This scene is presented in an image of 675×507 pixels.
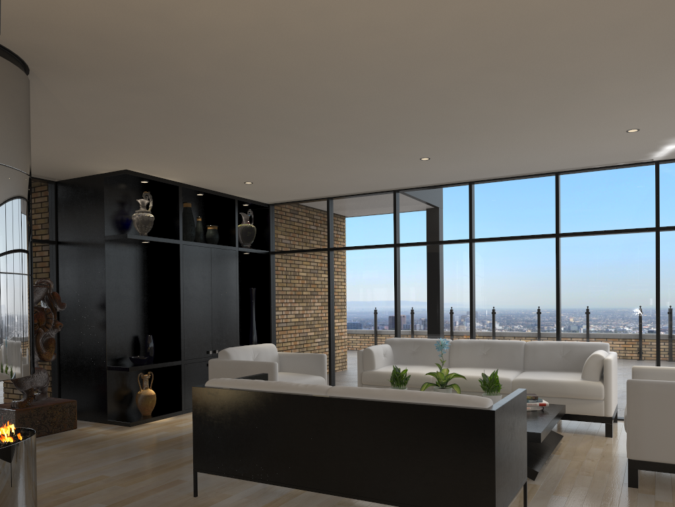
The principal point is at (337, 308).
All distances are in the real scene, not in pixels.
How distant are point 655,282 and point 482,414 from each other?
4.17 meters

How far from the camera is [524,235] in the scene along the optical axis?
676cm

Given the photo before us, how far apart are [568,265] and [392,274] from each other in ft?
7.04

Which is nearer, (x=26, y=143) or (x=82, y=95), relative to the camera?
(x=26, y=143)

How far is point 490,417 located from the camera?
2954 mm

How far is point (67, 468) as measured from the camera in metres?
4.66

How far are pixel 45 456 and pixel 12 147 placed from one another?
2.89 m

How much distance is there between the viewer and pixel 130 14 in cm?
288

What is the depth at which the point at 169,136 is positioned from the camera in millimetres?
4993

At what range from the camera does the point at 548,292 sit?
6.64m

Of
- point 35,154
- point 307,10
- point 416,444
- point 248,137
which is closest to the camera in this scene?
point 307,10

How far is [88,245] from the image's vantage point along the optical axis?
6.47 meters

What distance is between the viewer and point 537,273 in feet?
22.0

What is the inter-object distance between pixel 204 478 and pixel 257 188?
13.3 ft

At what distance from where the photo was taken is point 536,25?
9.98 ft

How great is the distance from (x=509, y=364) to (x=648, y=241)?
194 cm

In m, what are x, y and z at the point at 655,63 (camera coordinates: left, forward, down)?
(-1.94, 3.55, -1.50)

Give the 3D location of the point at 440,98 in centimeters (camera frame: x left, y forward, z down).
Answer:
(-73, 411, -149)

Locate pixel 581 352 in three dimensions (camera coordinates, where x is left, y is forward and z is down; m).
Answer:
(-2.57, 6.13, 0.45)

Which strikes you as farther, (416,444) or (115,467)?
(115,467)

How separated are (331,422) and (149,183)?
14.6 ft

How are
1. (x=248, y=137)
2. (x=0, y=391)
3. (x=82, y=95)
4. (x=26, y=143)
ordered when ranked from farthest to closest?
(x=0, y=391) > (x=248, y=137) > (x=82, y=95) > (x=26, y=143)

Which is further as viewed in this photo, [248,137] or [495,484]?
[248,137]
